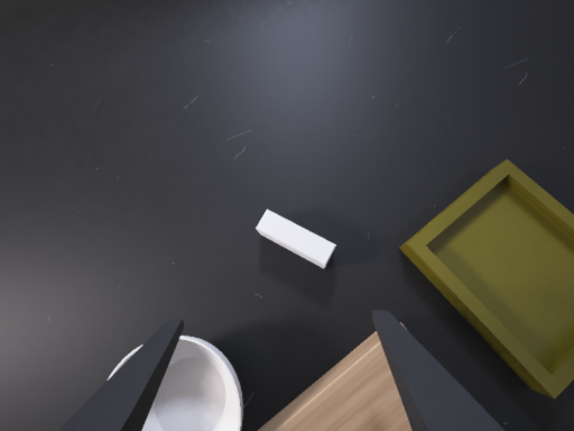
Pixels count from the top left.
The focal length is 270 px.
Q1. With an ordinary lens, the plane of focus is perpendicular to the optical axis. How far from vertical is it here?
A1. 73 deg

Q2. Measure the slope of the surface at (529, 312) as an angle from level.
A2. 0 deg

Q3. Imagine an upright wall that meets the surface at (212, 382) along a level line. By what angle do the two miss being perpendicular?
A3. 0 deg

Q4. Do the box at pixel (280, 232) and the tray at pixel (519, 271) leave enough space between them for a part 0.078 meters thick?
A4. no

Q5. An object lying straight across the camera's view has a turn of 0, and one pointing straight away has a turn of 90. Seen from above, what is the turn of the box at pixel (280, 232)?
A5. 29 deg

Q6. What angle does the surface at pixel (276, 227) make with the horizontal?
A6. 0 deg

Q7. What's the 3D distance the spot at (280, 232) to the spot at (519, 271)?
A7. 0.160 meters

